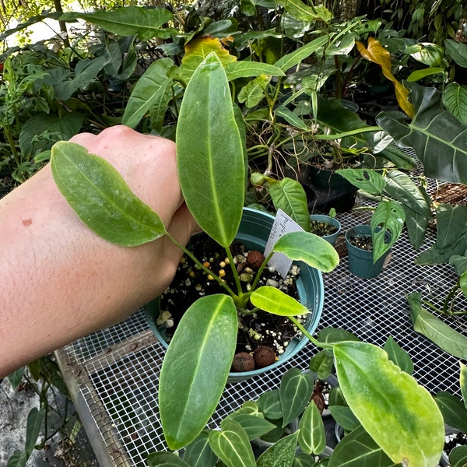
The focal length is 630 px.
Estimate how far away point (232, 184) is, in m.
0.47
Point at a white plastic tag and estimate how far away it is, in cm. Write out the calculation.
Location: (275, 236)
Opposite edges: (282, 211), (282, 276)
Size in the image = 276 - 211 = 65 px
Real size: about 5.9 cm
Depth = focal length * real size / size in the image = 630 * 5.9 / 65 = 57.2 cm
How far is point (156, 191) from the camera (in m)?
0.50
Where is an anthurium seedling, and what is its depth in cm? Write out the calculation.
Location: (219, 311)
Opposite edges: (70, 143), (406, 464)
Size in the image = sqrt((406 - 70)^2 + (464 - 143)^2) = 465 px
Real size: about 33.6 cm
Depth = focal length * real size / size in the image = 630 * 33.6 / 465 = 45.5 cm
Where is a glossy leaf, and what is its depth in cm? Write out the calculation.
Location: (211, 153)
Opposite edges: (203, 61), (222, 245)
Size in the image = sqrt((222 - 203)^2 + (245 - 61)^2) = 185 px
Real size: about 13.8 cm
Depth = focal length * real size / size in the image = 630 * 13.8 / 185 = 47.0 cm
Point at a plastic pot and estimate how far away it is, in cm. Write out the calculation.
Location: (304, 287)
Opposite edges: (166, 348), (303, 262)
Size in the image = sqrt((303 - 166)^2 + (348 - 262)^2) = 162 px
Real size: about 15.1 cm
Depth = focal length * real size / size in the image = 630 * 15.1 / 162 = 58.7 cm
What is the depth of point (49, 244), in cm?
45.7
